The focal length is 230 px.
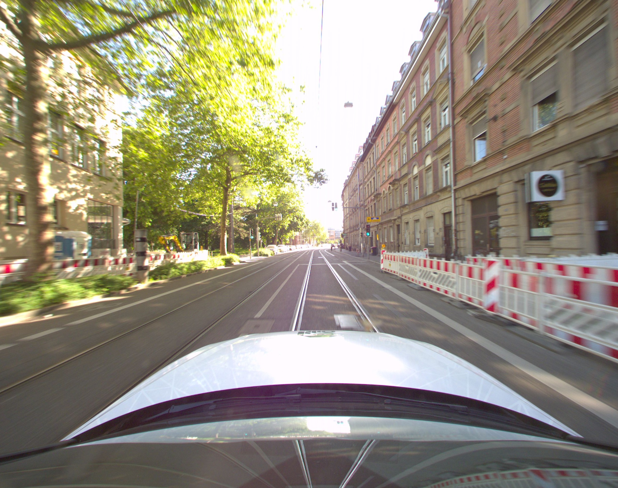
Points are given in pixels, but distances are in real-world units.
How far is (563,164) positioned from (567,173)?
355 millimetres

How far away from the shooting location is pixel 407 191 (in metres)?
19.2

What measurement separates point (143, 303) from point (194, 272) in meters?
7.07

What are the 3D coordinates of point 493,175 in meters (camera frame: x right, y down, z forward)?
(7.65, -2.81, 9.83)

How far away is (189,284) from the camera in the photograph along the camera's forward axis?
960 centimetres

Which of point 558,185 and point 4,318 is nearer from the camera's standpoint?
point 4,318

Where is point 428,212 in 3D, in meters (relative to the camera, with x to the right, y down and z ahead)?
(7.77, -2.04, 15.63)

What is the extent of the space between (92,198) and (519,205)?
75.7 ft

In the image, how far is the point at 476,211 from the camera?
11585 millimetres

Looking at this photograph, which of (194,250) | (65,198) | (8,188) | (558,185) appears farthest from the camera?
(194,250)

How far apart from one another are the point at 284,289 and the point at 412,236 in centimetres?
1377

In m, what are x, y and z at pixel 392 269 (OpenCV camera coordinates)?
(3.75, 1.28, 11.02)

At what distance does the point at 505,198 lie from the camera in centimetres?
925

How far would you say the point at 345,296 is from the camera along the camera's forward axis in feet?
21.9

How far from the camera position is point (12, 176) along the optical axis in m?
10.3

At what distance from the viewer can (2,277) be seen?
18.7 ft

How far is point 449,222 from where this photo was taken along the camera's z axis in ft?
45.3

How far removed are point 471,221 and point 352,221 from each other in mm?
36170

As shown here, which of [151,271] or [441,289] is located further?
[151,271]

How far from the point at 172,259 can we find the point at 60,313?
8414 mm

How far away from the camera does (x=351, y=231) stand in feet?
159

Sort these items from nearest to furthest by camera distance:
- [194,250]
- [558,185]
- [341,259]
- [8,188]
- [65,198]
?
[558,185] < [8,188] < [65,198] < [194,250] < [341,259]

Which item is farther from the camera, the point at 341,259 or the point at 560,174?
the point at 341,259
